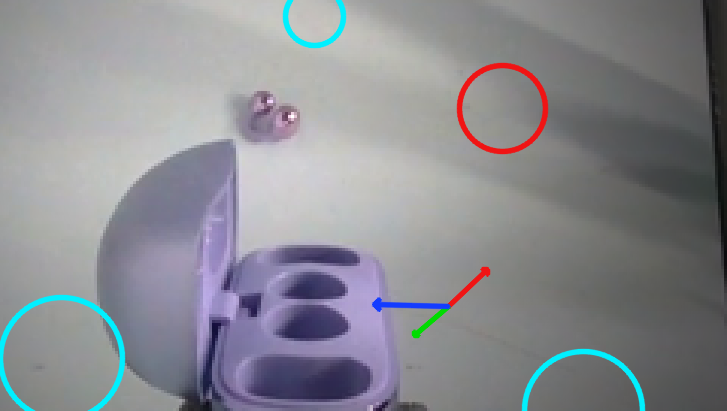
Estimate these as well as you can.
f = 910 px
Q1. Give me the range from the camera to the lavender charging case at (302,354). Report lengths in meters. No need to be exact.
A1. 0.13 metres

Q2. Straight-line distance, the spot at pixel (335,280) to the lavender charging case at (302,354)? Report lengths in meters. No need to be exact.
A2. 0.02 metres

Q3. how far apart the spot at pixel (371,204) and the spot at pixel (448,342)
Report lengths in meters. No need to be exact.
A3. 0.08 metres

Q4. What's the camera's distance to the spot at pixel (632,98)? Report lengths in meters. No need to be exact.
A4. 0.61 metres

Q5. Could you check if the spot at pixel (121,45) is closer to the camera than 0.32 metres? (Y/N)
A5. N

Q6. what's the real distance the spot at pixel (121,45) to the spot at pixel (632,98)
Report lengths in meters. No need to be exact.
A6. 0.33 metres

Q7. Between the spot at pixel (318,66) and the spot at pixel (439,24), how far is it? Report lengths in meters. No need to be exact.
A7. 0.10 metres

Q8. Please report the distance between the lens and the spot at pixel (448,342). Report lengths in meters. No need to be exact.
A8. 0.44 metres

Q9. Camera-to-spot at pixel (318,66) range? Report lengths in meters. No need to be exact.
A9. 0.52 metres

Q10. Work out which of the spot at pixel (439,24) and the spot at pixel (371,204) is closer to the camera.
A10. The spot at pixel (371,204)

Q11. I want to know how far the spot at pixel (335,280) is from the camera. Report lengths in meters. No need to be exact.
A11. 0.15 metres

